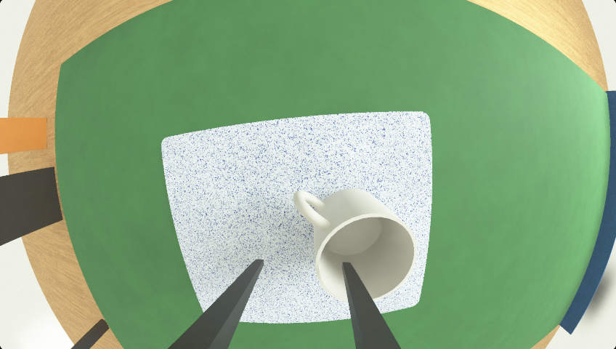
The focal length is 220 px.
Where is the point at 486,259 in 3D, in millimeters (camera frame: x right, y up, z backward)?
(312, -148, -274)

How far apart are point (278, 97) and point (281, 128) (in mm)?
37

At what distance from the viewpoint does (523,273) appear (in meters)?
0.282

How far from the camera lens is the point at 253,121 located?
9.71 inches

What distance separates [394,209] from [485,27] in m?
0.345

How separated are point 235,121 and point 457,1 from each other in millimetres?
390

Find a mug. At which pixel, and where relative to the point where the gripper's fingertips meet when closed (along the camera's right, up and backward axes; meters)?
(358,241), offset (0.068, -0.012, -0.094)

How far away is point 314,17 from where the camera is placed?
8.94 inches

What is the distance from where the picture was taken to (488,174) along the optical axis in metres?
0.253

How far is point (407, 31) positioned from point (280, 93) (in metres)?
0.191

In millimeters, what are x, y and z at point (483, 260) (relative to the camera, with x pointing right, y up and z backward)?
(304, -149, -274)

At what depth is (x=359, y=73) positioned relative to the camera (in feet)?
0.779

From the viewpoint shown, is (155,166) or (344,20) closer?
(344,20)

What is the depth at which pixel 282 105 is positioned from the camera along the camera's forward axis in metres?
0.244

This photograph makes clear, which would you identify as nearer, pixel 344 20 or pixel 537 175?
pixel 344 20

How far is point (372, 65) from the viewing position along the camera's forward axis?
236 millimetres

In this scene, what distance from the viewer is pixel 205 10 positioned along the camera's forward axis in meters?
0.224
